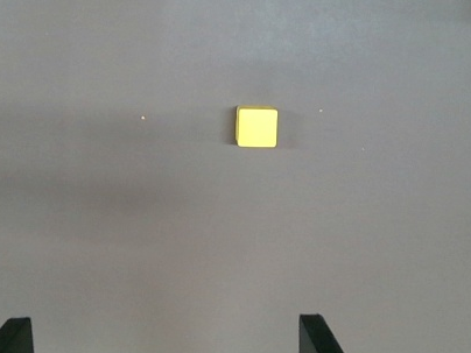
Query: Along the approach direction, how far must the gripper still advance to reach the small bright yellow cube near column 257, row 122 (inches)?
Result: 16.9
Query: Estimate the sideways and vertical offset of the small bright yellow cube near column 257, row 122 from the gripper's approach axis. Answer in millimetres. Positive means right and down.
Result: 93, -59
